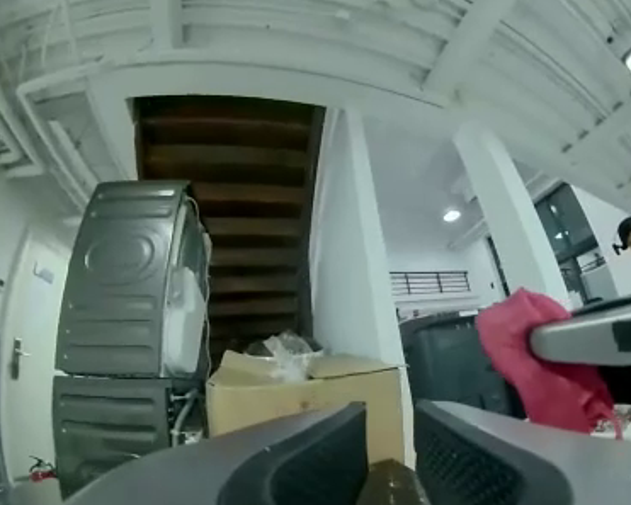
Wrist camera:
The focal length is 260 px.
### Tell me the distance from the viewpoint to the surface at (335, 65). Roughly is fine.
5 ft

### camera to the surface at (278, 94) distance pls
Roughly is fine.
5 ft

### Quick one: depth of the surface at (599, 126)? Roughly is fine.
5 ft

